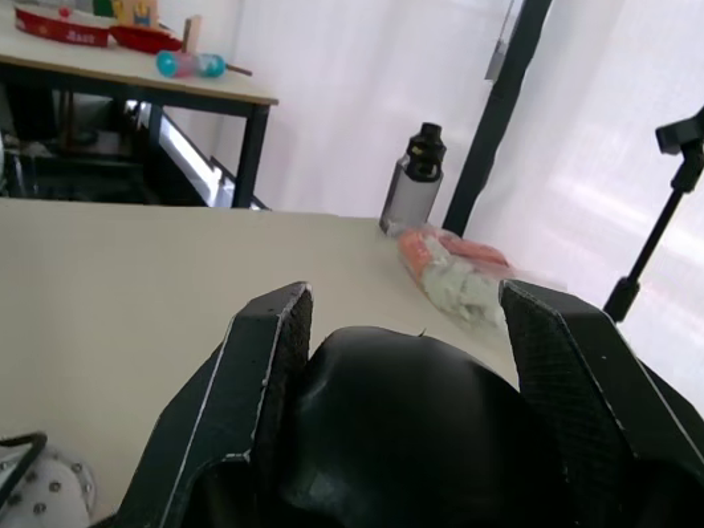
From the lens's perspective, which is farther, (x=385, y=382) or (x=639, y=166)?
(x=639, y=166)

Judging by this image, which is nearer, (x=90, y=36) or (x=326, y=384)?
(x=326, y=384)

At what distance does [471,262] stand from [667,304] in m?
0.312

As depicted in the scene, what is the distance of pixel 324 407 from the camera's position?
0.070 meters

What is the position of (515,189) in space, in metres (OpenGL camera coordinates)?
(0.319, 0.146, -1.003)

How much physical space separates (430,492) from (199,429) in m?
0.028

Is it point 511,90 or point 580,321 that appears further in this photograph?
point 511,90

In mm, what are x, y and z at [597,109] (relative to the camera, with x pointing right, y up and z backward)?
(419, 263, -871)

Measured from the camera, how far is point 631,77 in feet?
2.709

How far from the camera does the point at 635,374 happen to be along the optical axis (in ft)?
0.211

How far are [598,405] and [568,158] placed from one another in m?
0.943

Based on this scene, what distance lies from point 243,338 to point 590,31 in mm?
1003

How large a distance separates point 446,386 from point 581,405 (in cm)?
1.8

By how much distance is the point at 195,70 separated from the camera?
4.906 feet

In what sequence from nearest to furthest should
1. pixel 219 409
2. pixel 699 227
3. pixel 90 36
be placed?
pixel 219 409 < pixel 699 227 < pixel 90 36

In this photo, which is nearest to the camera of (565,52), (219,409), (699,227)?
(219,409)

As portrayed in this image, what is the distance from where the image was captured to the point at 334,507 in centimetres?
6.1

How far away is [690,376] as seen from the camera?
2.429 ft

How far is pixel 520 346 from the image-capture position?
0.296 ft

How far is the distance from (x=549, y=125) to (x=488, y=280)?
1.339 ft

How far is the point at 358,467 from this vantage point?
0.063 metres

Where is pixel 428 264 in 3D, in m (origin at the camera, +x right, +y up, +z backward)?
(0.109, -0.001, -0.727)

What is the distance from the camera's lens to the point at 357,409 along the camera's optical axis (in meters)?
0.069
